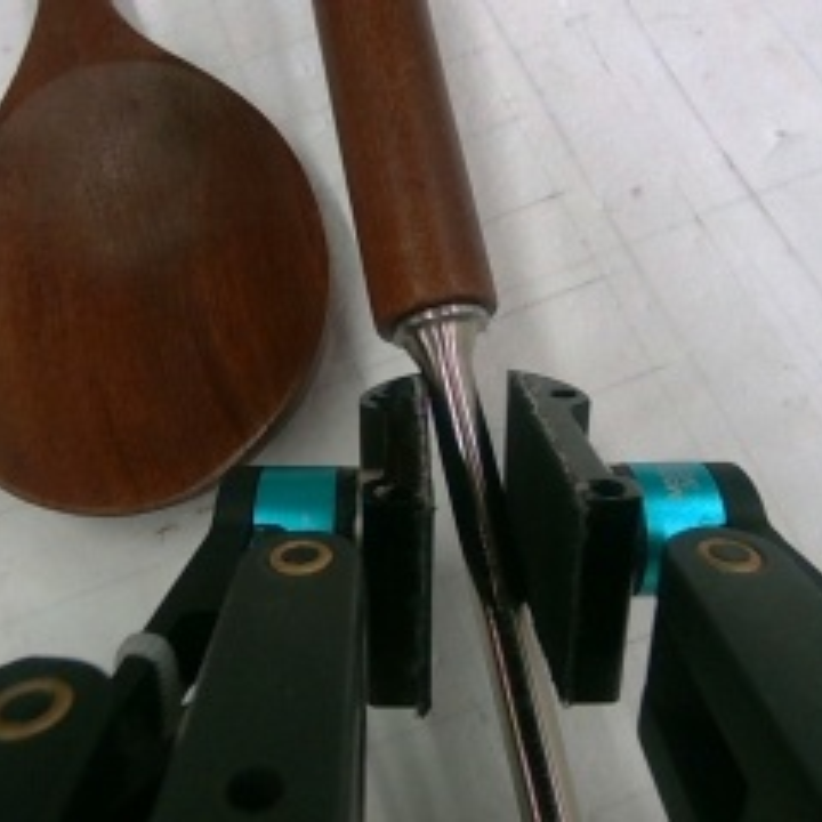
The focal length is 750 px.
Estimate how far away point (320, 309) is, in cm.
12.2
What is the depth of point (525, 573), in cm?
8.7
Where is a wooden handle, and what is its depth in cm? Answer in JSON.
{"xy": [422, 248], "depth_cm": 8.6}
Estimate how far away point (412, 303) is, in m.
0.09
